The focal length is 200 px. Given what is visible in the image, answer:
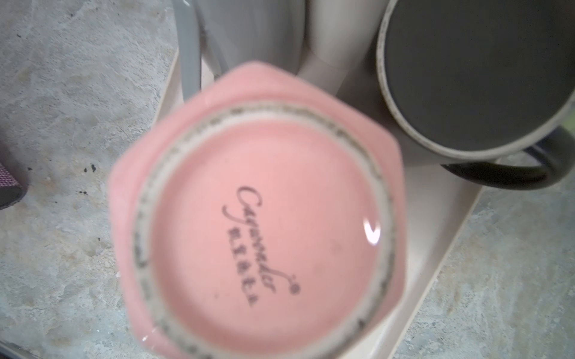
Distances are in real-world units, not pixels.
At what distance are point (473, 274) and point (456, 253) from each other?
0.077ft

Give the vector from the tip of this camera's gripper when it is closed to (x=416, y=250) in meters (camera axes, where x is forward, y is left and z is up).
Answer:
(0.084, -0.125, 0.003)

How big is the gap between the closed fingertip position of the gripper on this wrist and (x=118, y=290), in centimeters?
20.4

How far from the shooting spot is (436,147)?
0.081 m

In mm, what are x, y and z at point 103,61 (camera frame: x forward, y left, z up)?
(189, 162, 117)

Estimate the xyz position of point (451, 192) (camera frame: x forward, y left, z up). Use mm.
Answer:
(173, -150, 1)

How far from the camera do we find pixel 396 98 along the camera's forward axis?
80 mm

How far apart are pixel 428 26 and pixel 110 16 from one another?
0.252m

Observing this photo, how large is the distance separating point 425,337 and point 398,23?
0.237m

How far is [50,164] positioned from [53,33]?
0.117 m

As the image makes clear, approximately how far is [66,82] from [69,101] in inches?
0.67

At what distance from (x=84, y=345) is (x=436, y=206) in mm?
381

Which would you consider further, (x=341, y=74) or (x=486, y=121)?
(x=341, y=74)

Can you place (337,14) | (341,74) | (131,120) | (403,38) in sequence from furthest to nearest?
(131,120), (341,74), (337,14), (403,38)

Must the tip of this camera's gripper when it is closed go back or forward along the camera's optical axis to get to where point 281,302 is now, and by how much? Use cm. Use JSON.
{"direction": "back", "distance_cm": 4.3}

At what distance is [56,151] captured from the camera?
0.201 meters

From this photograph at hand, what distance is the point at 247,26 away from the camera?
9.9cm

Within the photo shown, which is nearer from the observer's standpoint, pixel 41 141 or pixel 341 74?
pixel 341 74

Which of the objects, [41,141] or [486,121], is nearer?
[486,121]

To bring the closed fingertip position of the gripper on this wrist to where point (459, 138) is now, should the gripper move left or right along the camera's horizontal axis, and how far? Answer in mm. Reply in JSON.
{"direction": "right", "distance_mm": 74}

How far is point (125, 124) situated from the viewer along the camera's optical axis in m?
0.193

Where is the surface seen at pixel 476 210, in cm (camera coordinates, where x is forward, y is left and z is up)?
(17.5, -17.5, -1.3)

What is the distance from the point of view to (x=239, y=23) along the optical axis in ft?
0.315

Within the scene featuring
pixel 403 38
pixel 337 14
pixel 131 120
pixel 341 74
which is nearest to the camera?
pixel 403 38

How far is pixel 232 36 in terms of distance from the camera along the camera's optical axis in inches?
3.98

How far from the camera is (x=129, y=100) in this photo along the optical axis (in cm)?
19.0

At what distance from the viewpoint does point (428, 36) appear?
0.255 feet
